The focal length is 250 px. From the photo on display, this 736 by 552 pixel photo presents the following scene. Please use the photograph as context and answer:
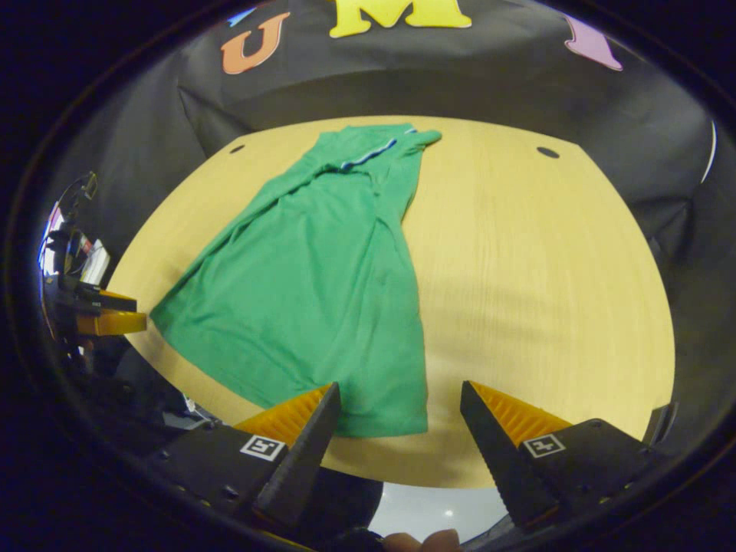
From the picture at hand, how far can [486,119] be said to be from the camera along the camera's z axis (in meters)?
0.412

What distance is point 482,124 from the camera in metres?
0.417

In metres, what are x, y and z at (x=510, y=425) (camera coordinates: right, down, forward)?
(0.061, 0.077, 0.076)

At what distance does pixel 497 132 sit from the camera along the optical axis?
38.7cm

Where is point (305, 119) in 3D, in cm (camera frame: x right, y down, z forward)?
(-19.6, -50.1, 54.9)

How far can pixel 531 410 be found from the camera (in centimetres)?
8.3

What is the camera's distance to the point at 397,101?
0.454 meters

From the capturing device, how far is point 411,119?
458mm

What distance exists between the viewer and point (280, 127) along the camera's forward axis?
22.99 inches

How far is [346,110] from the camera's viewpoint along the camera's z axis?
1.656ft

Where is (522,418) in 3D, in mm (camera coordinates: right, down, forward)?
(70, 77, 80)

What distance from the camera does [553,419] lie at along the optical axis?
0.070 metres

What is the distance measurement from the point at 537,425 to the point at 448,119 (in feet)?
2.084
